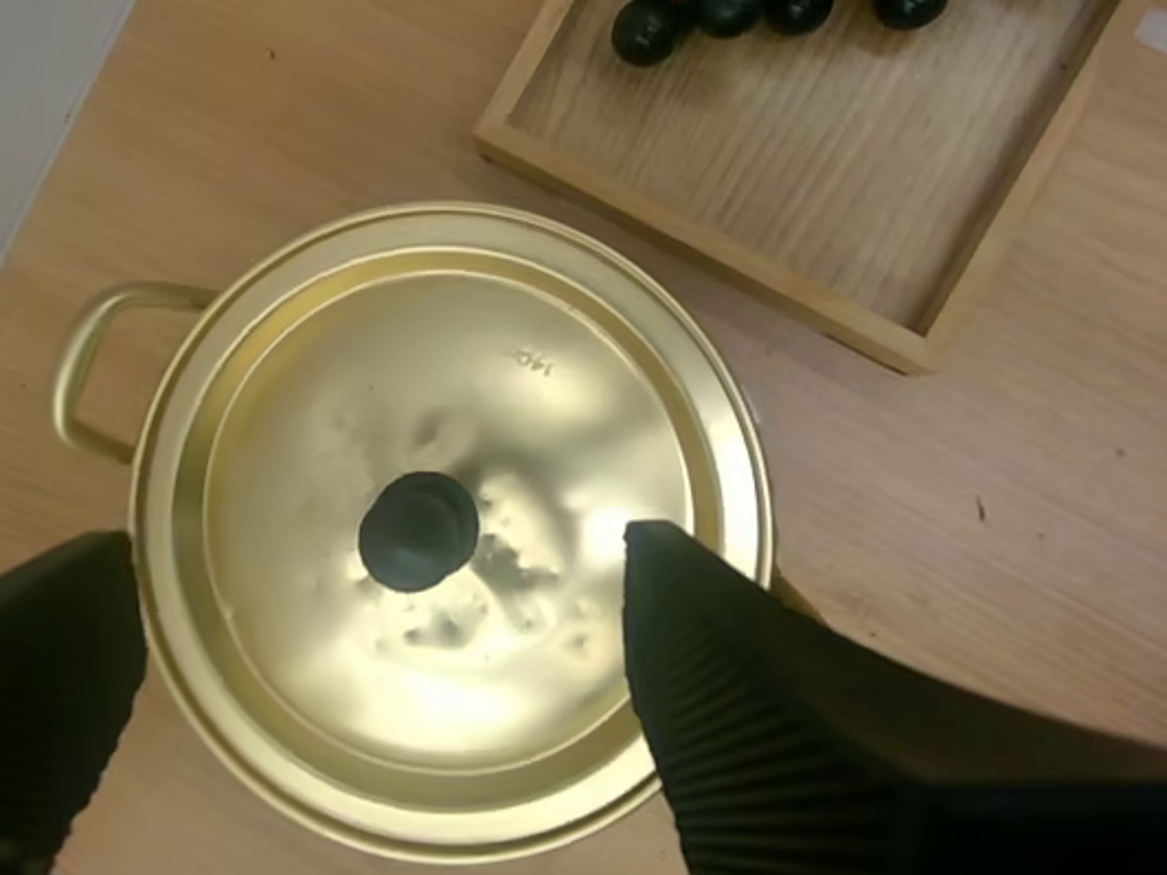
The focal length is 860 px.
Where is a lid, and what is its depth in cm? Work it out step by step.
Location: (488, 411)
Edges: (282, 812), (598, 242)
Size in the image = √((598 - 282)² + (812 - 242)²) = 652 px
Actual size ≈ 17.2 cm
Distance from the camera = focal length × actual size / size in the image = 860 × 17.2 / 652 = 22.7 cm
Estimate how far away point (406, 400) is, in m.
0.23
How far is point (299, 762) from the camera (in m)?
0.23
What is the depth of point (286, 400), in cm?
23.6
